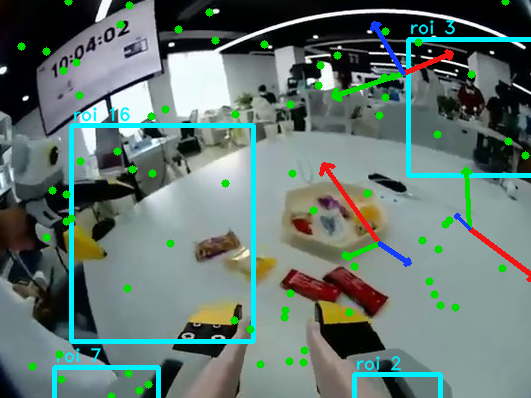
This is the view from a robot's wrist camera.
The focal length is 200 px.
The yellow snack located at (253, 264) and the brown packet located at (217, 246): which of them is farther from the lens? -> the brown packet
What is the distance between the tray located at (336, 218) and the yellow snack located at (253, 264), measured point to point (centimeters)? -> 17.4 centimeters
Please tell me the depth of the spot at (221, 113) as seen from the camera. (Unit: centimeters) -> 432.1 centimeters
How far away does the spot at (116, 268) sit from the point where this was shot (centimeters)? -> 34.8 centimeters
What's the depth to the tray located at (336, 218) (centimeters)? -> 36.1 centimeters
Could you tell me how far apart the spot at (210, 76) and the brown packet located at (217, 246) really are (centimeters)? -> 583.2 centimeters
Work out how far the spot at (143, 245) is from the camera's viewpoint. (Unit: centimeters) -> 41.2 centimeters
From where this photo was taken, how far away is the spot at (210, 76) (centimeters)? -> 479.5 centimeters
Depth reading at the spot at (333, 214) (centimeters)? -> 37.5 centimeters
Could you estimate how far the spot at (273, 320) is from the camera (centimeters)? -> 23.0 centimeters
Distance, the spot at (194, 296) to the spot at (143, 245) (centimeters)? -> 22.7 centimeters
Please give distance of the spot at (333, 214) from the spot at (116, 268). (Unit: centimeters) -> 47.8 centimeters
